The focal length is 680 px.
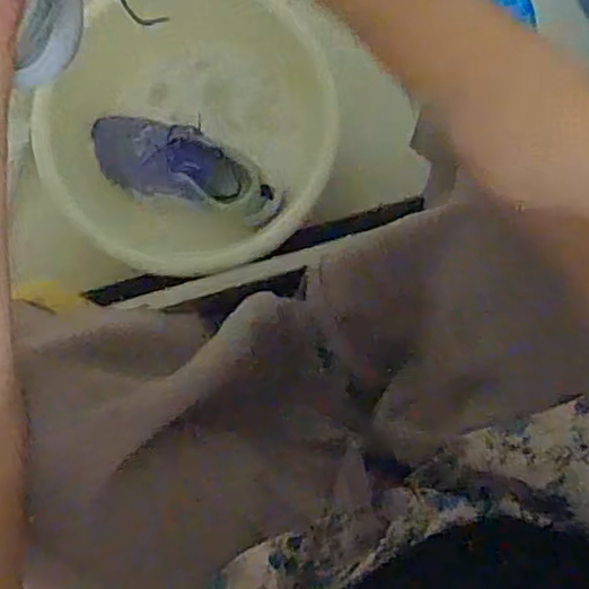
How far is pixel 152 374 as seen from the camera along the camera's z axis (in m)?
0.537

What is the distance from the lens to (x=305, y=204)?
786 millimetres

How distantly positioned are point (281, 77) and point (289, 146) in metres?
0.085

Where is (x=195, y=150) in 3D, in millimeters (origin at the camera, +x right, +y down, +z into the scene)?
(-119, -174, 841)

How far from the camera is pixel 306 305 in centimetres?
70.2

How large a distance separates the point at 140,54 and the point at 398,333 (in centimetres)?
50.4

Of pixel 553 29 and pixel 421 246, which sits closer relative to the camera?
pixel 421 246

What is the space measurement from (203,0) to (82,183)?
0.266 meters

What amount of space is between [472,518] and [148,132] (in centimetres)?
60.9

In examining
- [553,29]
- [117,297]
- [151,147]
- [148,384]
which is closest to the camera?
[148,384]

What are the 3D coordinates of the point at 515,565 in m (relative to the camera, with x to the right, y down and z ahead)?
(0.155, 0.190, 0.467)

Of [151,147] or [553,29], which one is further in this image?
[553,29]

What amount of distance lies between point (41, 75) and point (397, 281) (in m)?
0.348

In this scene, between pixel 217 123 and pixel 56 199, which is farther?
pixel 217 123

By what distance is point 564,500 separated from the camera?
1.418 feet

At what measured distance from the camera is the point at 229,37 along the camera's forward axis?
0.861 metres

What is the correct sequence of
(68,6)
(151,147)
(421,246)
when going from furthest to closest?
(151,147)
(421,246)
(68,6)

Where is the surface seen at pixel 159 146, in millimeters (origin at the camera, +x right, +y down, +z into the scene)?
(-164, -181, 850)

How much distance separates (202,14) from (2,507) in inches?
27.09

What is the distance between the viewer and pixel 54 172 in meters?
0.819

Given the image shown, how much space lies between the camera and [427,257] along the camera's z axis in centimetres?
60.9

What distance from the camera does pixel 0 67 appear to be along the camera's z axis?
35.0 cm

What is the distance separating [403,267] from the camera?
62.9cm
